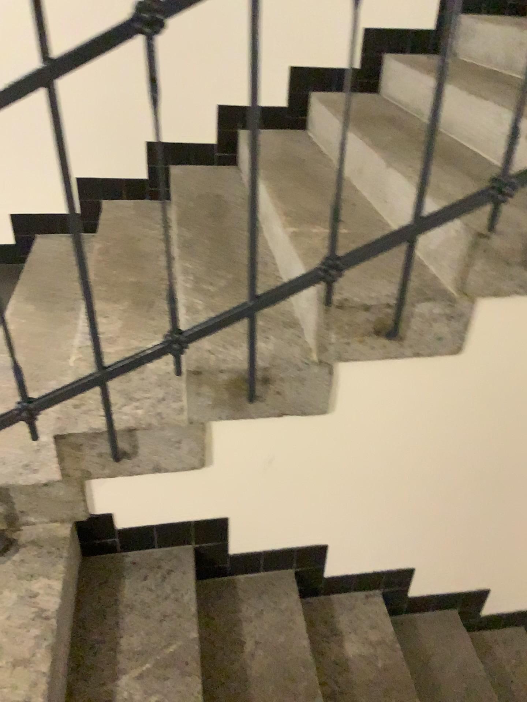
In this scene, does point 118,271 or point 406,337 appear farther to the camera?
point 118,271

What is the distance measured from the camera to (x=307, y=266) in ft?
5.04

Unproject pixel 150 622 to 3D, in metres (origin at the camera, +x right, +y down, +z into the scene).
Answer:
(-0.27, 0.68, 1.42)

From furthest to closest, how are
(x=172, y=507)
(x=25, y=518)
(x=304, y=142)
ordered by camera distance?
(x=304, y=142)
(x=172, y=507)
(x=25, y=518)

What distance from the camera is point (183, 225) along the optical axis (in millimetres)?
2021

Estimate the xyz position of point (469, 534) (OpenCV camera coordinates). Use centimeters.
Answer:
(64, 60, 181)

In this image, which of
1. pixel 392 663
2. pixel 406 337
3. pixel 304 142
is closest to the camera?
pixel 406 337

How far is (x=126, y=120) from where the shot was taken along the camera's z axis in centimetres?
241

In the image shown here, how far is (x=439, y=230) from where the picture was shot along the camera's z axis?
1363mm

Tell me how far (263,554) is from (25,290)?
1294 mm

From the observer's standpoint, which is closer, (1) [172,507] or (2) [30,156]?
(1) [172,507]

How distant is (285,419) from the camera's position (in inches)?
56.0

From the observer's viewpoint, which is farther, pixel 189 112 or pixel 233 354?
pixel 189 112

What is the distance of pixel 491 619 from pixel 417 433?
101 cm

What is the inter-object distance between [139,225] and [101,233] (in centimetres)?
16

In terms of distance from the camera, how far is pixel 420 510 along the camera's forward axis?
5.59ft

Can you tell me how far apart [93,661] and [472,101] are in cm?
205

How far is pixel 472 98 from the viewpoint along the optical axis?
6.71 feet

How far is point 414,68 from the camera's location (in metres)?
2.28

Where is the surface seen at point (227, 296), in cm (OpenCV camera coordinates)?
(-9, -13, 155)

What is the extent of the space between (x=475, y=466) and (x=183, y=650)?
906 millimetres

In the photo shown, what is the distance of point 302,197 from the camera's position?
6.00 ft

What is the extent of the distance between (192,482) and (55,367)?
0.59 metres
